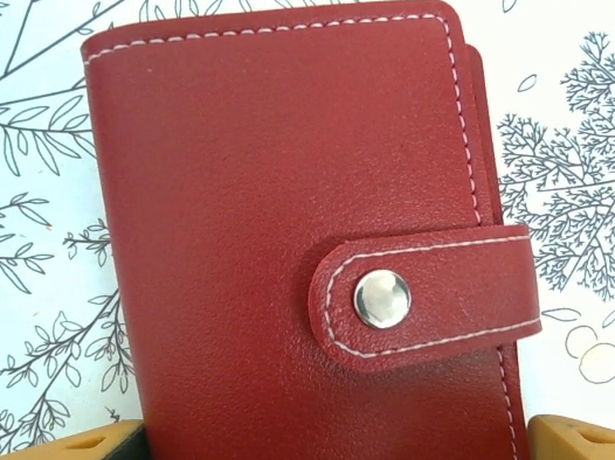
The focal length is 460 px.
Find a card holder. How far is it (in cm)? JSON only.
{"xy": [301, 223], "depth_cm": 7.5}
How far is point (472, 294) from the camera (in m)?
0.075
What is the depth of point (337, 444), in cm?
7.7
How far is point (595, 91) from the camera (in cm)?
10.6
